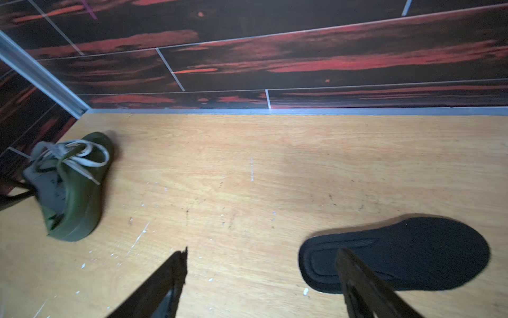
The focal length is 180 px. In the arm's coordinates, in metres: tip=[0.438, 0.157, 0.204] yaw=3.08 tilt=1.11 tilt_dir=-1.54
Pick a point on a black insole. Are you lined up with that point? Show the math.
Black insole: pixel (424, 253)
Spot straight below the gripper: (282, 284)
Error right in the picture ≈ 0.184 m
Error up in the picture ≈ 0.029 m
Picture right, in the arm's axes = (cos(yaw), sin(yaw)) = (cos(3.08), sin(3.08)) = (-0.998, 0.062)
Picture up, in the arm's axes = (-sin(yaw), cos(yaw)) = (-0.062, -0.998)
Move = error right × picture right + error up × picture up = 0.184 × (-0.998, 0.062) + 0.029 × (-0.062, -0.998) = (-0.185, -0.018) m
Target = tip + move = (0.438, 0.157) + (-0.185, -0.018) = (0.253, 0.139) m
Distance to move = √((-0.185)² + (-0.018)²) = 0.186 m
Lined up (within 0.02 m)? 0.186 ≥ 0.02, so no
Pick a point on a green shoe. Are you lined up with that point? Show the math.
Green shoe: pixel (66, 170)
Spot straight below the gripper: (282, 284)
Error right in the picture ≈ -0.401 m
Error up in the picture ≈ 0.170 m
Picture right, in the arm's axes = (cos(yaw), sin(yaw)) = (cos(3.08), sin(3.08)) = (-0.998, 0.062)
Picture up, in the arm's axes = (-sin(yaw), cos(yaw)) = (-0.062, -0.998)
Move = error right × picture right + error up × picture up = -0.401 × (-0.998, 0.062) + 0.170 × (-0.062, -0.998) = (0.390, -0.195) m
Target = tip + move = (0.438, 0.157) + (0.390, -0.195) = (0.828, -0.038) m
Distance to move = √(0.390² + (-0.195)²) = 0.436 m
Lined up (within 0.02 m)? 0.436 ≥ 0.02, so no
